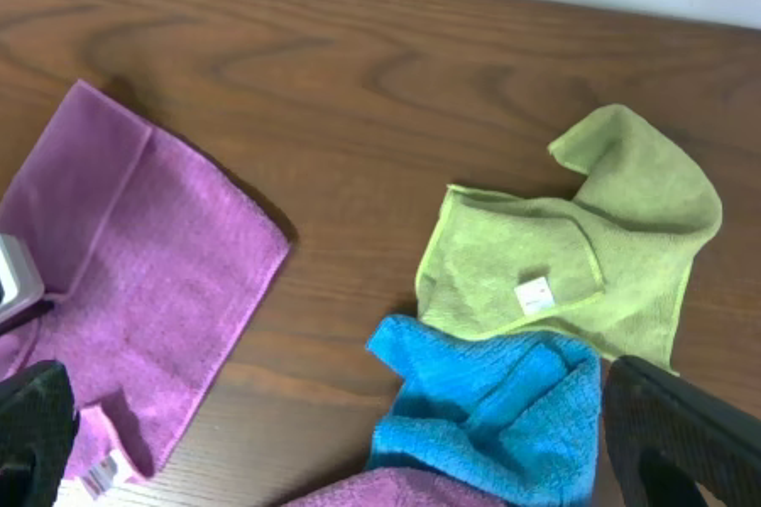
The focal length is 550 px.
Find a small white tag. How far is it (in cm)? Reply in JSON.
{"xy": [531, 293], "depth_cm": 37.4}
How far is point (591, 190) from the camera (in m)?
0.391
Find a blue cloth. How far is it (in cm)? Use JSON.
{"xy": [491, 421], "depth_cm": 37.4}
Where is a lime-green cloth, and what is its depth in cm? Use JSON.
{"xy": [611, 242], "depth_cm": 36.4}
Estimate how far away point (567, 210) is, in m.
0.384
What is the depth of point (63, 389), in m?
0.092
